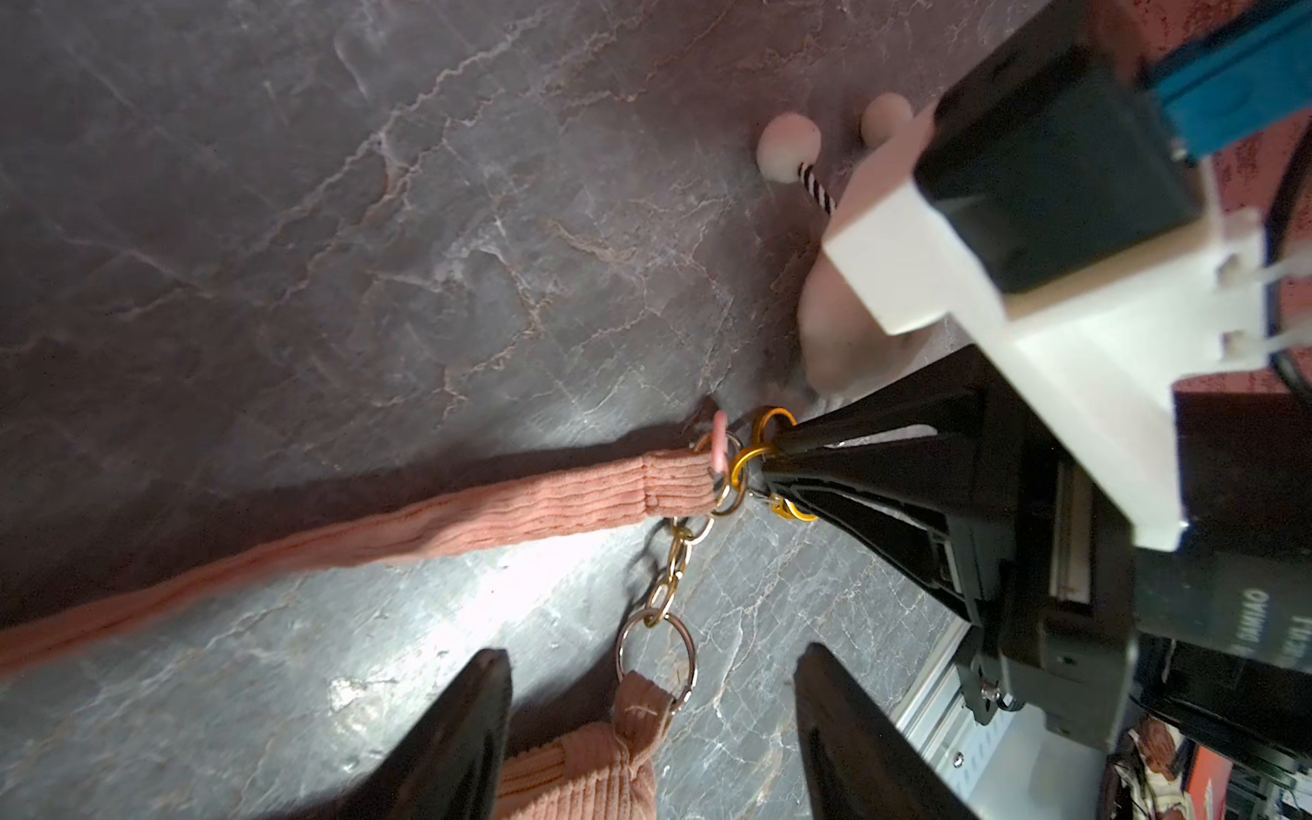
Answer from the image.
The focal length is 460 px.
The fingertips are 0.066 metres off the work surface.
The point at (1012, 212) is 0.107 metres above the work surface.
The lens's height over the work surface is 0.141 metres.
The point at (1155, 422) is 0.116 metres above the work surface.
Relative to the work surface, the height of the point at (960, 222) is 0.101 metres.
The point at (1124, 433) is 0.113 metres above the work surface.
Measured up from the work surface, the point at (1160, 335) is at 0.119 metres.
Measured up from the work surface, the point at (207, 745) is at 0.000 metres.
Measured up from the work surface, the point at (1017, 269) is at 0.106 metres.
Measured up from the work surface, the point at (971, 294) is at 0.100 metres.
